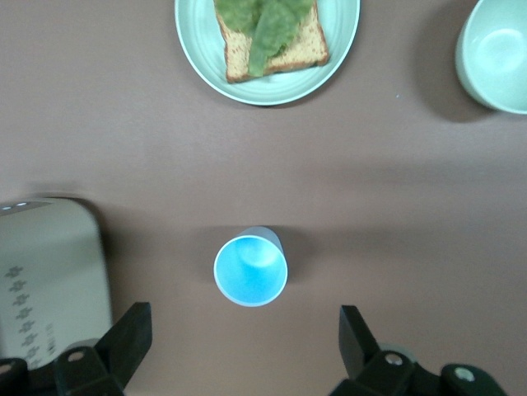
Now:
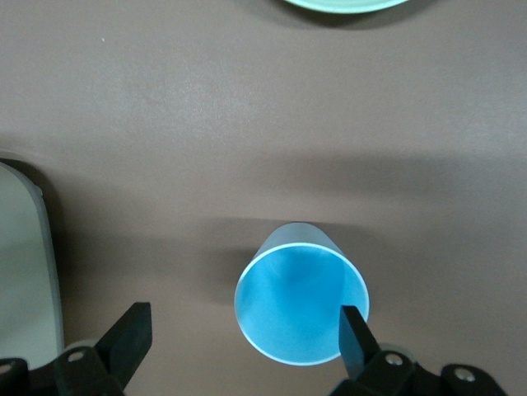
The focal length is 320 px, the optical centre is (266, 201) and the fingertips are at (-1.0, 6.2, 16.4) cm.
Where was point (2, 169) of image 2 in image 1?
[69, 203]
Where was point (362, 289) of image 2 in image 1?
[285, 270]
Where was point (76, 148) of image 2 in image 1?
[115, 188]
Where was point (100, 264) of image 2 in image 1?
[134, 261]
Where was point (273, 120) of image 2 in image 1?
[236, 164]
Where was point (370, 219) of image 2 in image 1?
[301, 222]
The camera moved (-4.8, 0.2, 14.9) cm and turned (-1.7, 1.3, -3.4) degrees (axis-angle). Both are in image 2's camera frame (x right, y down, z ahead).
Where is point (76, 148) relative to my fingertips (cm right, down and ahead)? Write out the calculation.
In image 1: (115, 188)
Lens distortion: small
With the camera's turn undone = (115, 188) rotated by (1.7, -1.3, 3.4) degrees = (107, 169)
Parallax in x = 107 - 76 = 31 px
Pixels from centre = 107 - 266 = -159 px
Depth = (focal length * move right - pixels from centre * move ahead) / parallax = (320 * (-4.8) - (-159) * 14.9) / 31 = (-1536 - (-2369.1)) / 31 = 833.1 / 31 = 26.9 cm
Right of the camera ≈ -16.2 cm
Down from the camera ≈ -4.4 cm
Offset = (right, down, depth) - fingertips = (-16.2, -4.4, 26.9) - (-1.0, 6.2, 16.4) = (-15.2, -10.6, 10.5) cm
Would closing now pinch that exact spot? no
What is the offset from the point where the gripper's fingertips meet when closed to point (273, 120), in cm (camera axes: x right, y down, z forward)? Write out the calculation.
In image 1: (236, 164)
Lens distortion: small
With the camera's turn undone = (236, 164) rotated by (1.7, -1.3, 3.4) degrees = (231, 152)
Parallax in x = 231 - 273 = -42 px
Pixels from centre = 231 - 266 = -35 px
Depth = (focal length * move right - pixels from centre * move ahead) / parallax = (320 * (-4.8) - (-35) * 14.9) / (-42) = (-1536 - (-521.5)) / (-42) = -1014.5 / (-42) = 24.2 cm
Right of the camera = (x - centre x) * depth / focal length = (273 - 266) * 24.2 / 320 = 0.5 cm
Down from the camera = (y - centre y) * depth / focal length = (120 - 201) * 24.2 / 320 = -6.1 cm
Offset = (right, down, depth) - fingertips = (0.5, -6.1, 24.2) - (-1.0, 6.2, 16.4) = (1.5, -12.3, 7.8) cm
Would closing now pinch that exact spot? no
